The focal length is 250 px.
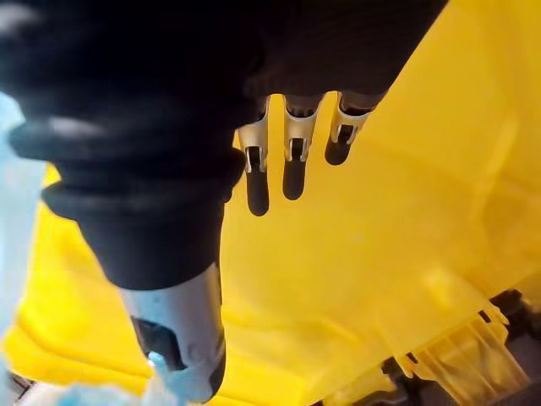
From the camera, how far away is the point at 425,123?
0.738 ft

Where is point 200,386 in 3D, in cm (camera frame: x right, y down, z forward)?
(-1.8, 5.0, 7.4)

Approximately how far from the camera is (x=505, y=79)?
21.0 centimetres

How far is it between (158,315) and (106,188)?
3.2 centimetres

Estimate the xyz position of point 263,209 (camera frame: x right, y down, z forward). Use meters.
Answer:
(0.000, -0.002, 0.169)

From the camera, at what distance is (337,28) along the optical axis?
0.180 ft

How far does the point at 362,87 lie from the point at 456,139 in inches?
8.85

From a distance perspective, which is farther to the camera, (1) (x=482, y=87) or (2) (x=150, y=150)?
(1) (x=482, y=87)

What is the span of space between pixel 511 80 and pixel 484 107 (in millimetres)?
27

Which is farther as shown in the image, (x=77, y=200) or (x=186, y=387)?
(x=186, y=387)

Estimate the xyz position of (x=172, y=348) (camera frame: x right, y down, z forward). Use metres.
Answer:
(-0.023, 0.035, 0.065)

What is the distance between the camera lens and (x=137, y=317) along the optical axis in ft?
0.204

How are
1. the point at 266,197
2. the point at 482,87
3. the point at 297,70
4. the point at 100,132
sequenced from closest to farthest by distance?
the point at 100,132 < the point at 297,70 < the point at 266,197 < the point at 482,87

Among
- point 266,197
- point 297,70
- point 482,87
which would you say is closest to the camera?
point 297,70

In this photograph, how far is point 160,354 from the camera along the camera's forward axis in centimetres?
6.6

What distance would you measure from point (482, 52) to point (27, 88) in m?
0.285

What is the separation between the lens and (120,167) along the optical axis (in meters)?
0.045

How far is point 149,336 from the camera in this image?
2.51 inches

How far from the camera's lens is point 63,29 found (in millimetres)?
35

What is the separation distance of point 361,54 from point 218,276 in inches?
2.67

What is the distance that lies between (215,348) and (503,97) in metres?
0.301

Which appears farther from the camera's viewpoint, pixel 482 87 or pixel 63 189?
pixel 482 87

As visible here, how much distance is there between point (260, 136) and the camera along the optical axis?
0.409 feet
